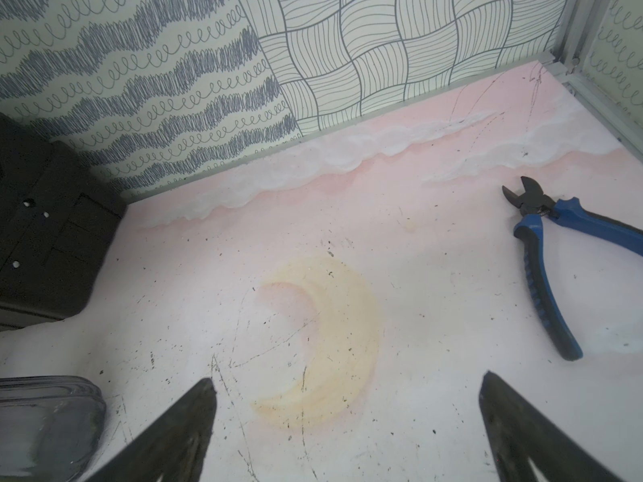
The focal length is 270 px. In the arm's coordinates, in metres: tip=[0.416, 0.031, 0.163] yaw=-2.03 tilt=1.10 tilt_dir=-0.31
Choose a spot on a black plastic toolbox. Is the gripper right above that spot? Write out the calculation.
Black plastic toolbox: pixel (40, 214)
Going straight down, the gripper lands at: (395, 418)
Offset right in the image ≈ -0.392 m
Offset up in the image ≈ 0.189 m
Image right, in the arm's axes = (cos(yaw), sin(yaw)) = (cos(-2.03), sin(-2.03)) = (-0.443, -0.896)
Image up, in the arm's axes = (-sin(yaw), cos(yaw)) = (0.896, -0.443)
Move = offset right × image right + offset up × image up = -0.392 × (-0.443, -0.896) + 0.189 × (0.896, -0.443) = (0.343, 0.268) m
New position = tip + move = (0.416, 0.031) + (0.343, 0.268) = (0.759, 0.299) m
Distance to move = √(0.343² + 0.268²) = 0.435 m
Lined up (within 0.02 m)? 0.435 ≥ 0.02, so no
